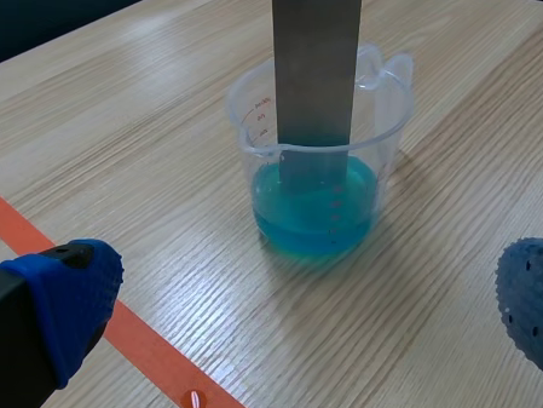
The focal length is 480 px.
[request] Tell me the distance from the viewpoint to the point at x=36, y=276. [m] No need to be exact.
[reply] About 0.08 meters.
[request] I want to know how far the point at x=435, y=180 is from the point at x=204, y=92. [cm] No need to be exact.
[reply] Estimated: 21 centimeters.
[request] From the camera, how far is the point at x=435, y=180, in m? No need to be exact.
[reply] I'd say 0.32 meters.
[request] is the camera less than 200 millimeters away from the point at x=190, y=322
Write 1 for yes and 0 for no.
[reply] 0
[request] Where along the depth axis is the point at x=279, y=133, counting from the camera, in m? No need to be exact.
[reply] The camera is 0.25 meters from the point at x=279, y=133.
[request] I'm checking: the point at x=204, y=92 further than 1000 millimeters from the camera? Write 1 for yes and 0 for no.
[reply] 0
